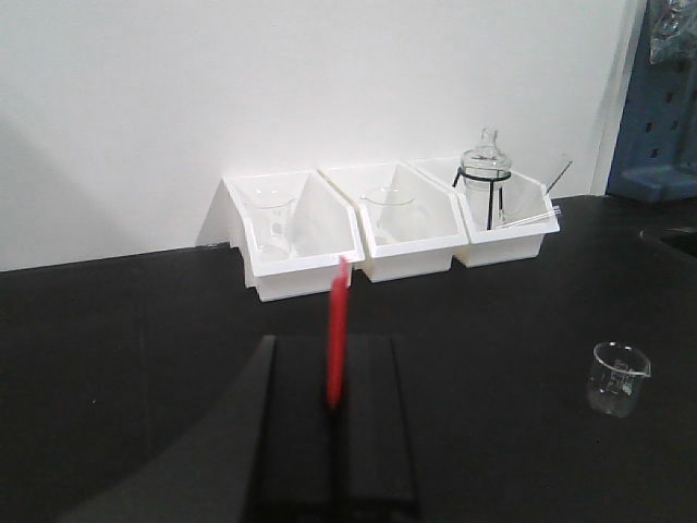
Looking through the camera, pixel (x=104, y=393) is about 54.9 cm away.
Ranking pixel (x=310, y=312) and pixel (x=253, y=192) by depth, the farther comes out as pixel (x=253, y=192).
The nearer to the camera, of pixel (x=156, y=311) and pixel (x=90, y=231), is pixel (x=156, y=311).
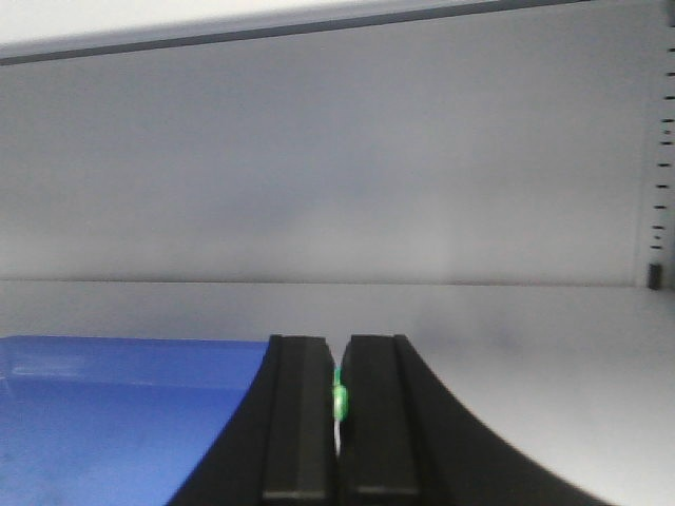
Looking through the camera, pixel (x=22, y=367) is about 46.3 cm away.
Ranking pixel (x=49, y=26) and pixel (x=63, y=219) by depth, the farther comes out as pixel (x=63, y=219).
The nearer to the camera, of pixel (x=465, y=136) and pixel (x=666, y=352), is pixel (x=666, y=352).
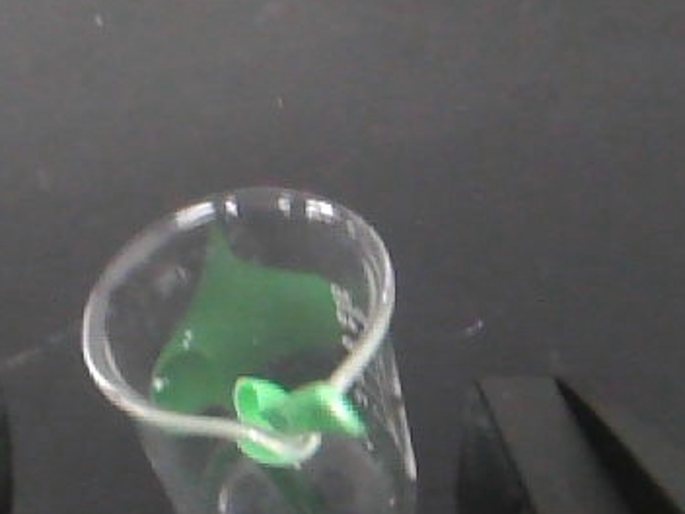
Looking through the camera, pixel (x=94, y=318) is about 15.6 cm away.
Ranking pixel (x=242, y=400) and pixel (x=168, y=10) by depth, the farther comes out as pixel (x=168, y=10).
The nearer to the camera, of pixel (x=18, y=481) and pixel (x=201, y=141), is pixel (x=18, y=481).
